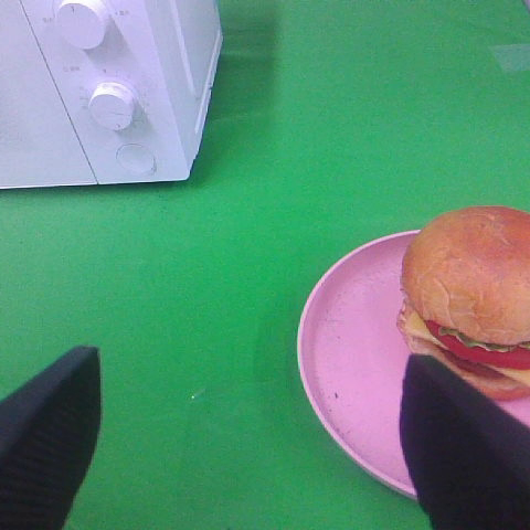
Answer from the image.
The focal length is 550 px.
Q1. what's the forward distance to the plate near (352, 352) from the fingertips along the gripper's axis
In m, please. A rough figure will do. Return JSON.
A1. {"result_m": 0.24}

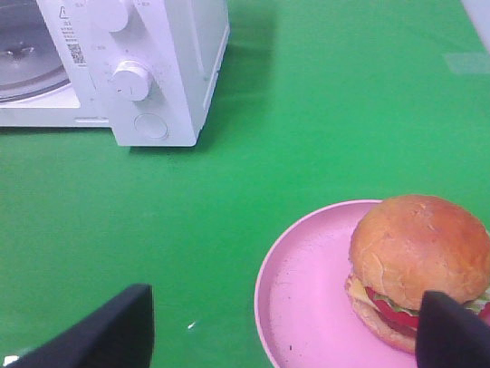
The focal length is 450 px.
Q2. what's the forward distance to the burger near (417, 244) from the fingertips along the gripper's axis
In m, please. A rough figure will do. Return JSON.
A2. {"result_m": 0.19}

